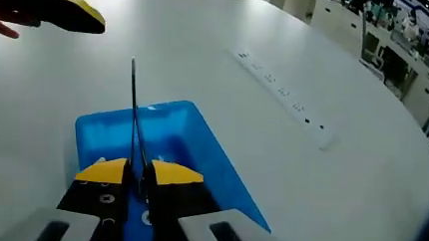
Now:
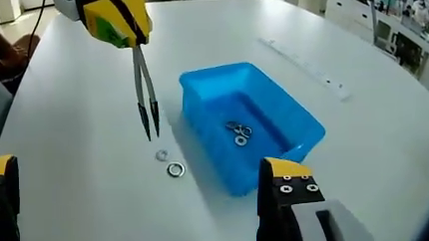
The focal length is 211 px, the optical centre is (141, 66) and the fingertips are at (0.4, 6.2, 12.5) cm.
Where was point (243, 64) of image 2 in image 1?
[182, 104]
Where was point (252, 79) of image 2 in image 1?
[191, 124]
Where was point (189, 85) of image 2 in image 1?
[84, 133]
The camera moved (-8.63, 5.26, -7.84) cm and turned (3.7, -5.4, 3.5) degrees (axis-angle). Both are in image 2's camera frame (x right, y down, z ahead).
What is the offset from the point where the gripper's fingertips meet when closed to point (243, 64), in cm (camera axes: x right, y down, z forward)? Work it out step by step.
Match in image 1: (182, 104)
Lens distortion: noticeable, but triangulation still works here
Corrected for the turn = (182, 104) rotated by (-3.7, 5.4, -3.5) degrees = (207, 116)
Disparity in y = 116 - 64 = 52 px
Pixels from centre = 116 - 66 = 50 px
Depth = (focal length · move down - pixels from centre · move ahead) / disparity = (211 · 5.26 - 50 · (-7.84)) / 52 = (1109.86 - (-392)) / 52 = 1501.86 / 52 = 28.9 cm
Right of the camera ≈ 15.4 cm
Down from the camera ≈ -0.3 cm
Offset = (right, down, depth) - fingertips = (15.4, -0.3, 28.9) - (0.4, 6.2, 12.5) = (15.0, -6.5, 16.4) cm
Between the fingers? no
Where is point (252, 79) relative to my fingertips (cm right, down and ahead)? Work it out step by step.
Match in image 1: (191, 124)
Lens distortion: noticeable, but triangulation still works here
Corrected for the turn = (191, 124) rotated by (-3.7, 5.4, -3.5) degrees = (218, 137)
Disparity in y = 137 - 79 = 58 px
Pixels from centre = 137 - 66 = 71 px
Depth = (focal length · move down - pixels from centre · move ahead) / disparity = (211 · 5.26 - 71 · (-7.84)) / 58 = (1109.86 - (-556.64)) / 58 = 1666.5 / 58 = 28.7 cm
Right of the camera ≈ 16.9 cm
Down from the camera ≈ 2.0 cm
Offset = (right, down, depth) - fingertips = (16.9, 2.0, 28.7) - (0.4, 6.2, 12.5) = (16.5, -4.2, 16.2) cm
Between the fingers? no
